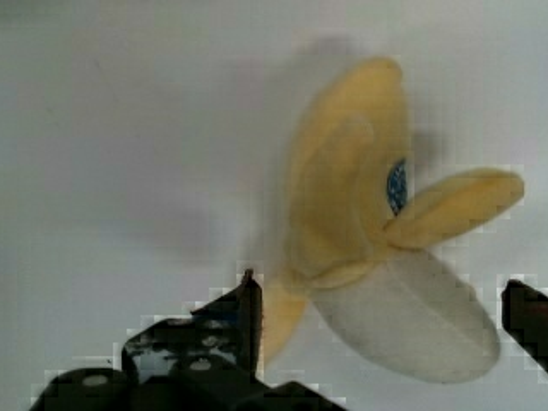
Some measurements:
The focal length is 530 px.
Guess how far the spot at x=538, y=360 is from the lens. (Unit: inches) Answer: It's 6.0 in away.
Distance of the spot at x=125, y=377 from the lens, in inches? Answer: Depth: 3.9 in.
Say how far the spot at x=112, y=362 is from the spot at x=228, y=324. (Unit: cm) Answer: Around 9.7 cm, point to point.
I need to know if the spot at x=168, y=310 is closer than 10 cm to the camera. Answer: No
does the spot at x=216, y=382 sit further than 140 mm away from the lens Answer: No
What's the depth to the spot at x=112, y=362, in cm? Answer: Close to 20.1 cm.
